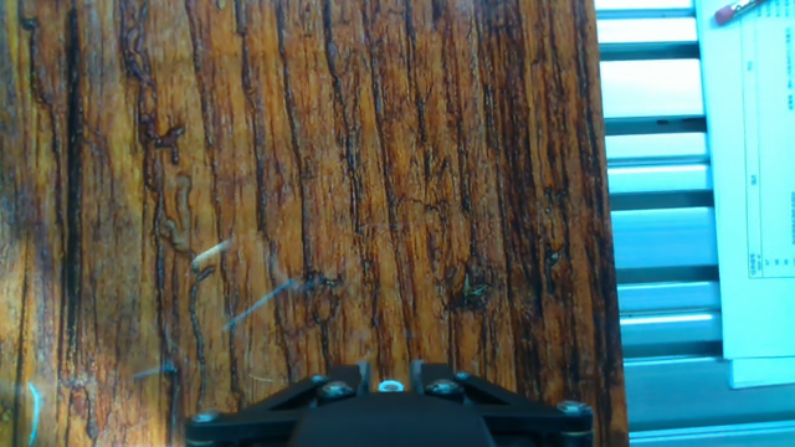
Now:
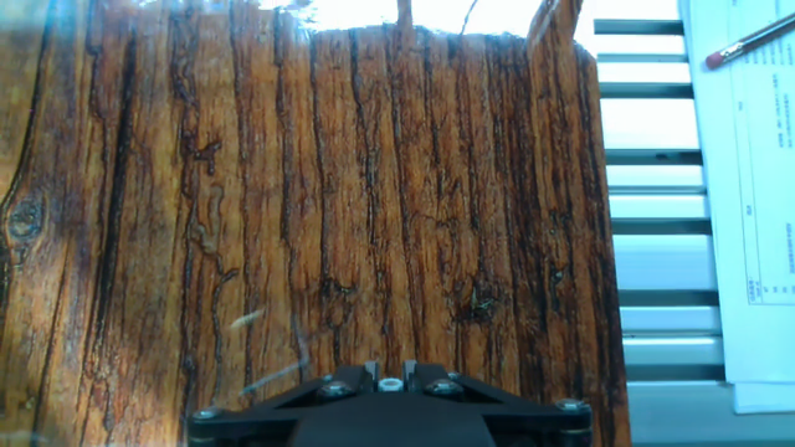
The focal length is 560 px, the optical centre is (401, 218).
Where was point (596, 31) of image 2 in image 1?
out of view
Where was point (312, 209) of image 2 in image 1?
[290, 197]
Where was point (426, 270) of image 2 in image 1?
[416, 257]
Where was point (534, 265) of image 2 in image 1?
[529, 247]
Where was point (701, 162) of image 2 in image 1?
[705, 128]
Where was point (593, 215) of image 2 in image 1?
[590, 191]
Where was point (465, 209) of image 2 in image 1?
[455, 190]
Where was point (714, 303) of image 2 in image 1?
[714, 278]
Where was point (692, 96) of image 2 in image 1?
[698, 55]
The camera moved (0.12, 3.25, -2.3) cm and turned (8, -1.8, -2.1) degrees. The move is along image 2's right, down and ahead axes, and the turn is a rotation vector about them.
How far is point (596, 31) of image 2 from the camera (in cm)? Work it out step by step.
In image 1: out of view, so can't triangulate
Depth by eye ≈ 33.0 cm
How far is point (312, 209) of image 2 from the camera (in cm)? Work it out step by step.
In image 1: (290, 197)
Lens distortion: small
With the camera's turn undone = (290, 197) rotated by (-8, 1.8, 2.1) degrees = (307, 272)
Shift in y = 272 - 209 = 63 px
Pixels from centre = 272 - 218 = 54 px
Depth = (focal length × move down - pixels from centre × move ahead) / shift = (560 × 3.25 - 54 × (-2.3)) / 63 = (1820 - (-124.2)) / 63 = 1944.2 / 63 = 30.9 cm
